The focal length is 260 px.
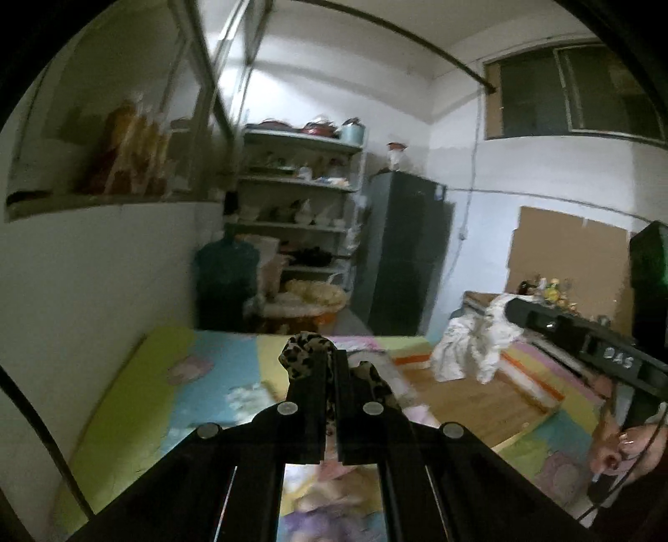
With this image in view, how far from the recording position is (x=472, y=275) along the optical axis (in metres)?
1.925

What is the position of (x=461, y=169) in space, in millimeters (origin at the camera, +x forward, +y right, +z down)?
(1972, 1203, -1130)

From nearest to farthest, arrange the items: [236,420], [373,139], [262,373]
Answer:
[236,420] < [262,373] < [373,139]

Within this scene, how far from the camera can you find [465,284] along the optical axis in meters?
2.005

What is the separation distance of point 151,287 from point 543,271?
6.388 ft

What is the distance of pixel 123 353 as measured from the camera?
331mm

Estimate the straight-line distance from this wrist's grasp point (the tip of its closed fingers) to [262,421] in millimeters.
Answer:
64

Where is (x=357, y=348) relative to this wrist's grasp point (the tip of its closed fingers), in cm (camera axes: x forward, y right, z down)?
(37.2, 5.1, 8.0)

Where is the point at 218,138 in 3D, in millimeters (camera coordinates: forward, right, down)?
(1466, -812, -1093)

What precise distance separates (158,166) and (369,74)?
2.652 m

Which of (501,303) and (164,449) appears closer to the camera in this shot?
(501,303)

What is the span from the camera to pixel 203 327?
0.987 meters

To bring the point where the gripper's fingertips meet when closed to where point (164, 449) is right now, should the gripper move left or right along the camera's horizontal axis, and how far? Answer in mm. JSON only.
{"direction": "left", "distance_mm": 188}

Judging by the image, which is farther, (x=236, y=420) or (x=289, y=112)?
(x=289, y=112)

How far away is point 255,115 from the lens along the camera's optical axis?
6.094 ft

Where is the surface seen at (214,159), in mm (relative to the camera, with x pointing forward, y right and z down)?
(1501, -828, -928)

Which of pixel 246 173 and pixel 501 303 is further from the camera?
pixel 246 173

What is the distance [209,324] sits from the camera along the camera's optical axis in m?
0.993

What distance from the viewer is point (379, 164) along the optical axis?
230.7 cm

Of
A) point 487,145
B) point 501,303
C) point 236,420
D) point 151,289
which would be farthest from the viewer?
point 487,145

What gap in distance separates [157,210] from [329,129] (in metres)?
1.794

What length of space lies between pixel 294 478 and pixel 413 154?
2870mm

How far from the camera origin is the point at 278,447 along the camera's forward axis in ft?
0.201

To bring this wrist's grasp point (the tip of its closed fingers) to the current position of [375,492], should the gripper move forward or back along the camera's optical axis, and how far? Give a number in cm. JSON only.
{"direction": "forward", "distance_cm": 6.7}

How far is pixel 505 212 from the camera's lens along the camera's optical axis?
1553 mm

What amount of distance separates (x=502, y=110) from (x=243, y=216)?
235.3 cm

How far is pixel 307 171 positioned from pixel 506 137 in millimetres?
1738
